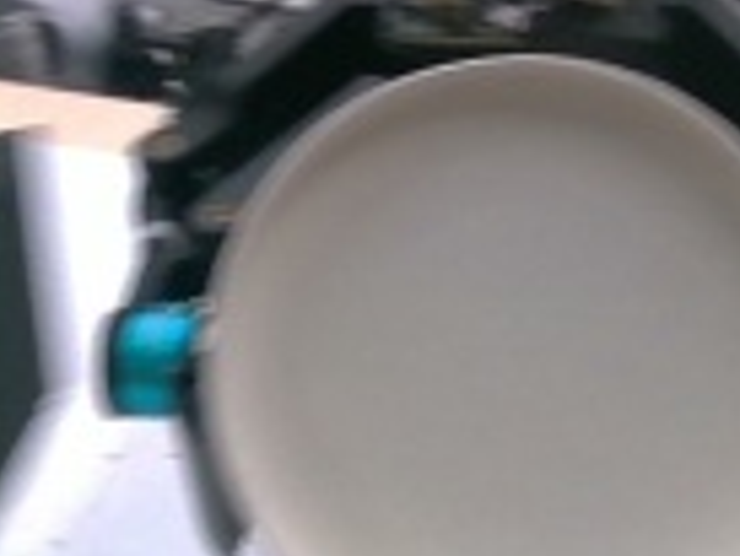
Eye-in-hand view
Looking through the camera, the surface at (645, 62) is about 7.6 inches away.
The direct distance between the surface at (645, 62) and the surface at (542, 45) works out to 0.7 inches.
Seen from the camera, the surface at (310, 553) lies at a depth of 4.3 inches.
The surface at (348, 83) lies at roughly 8.2 inches from the camera.
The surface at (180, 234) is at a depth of 7.0 inches.
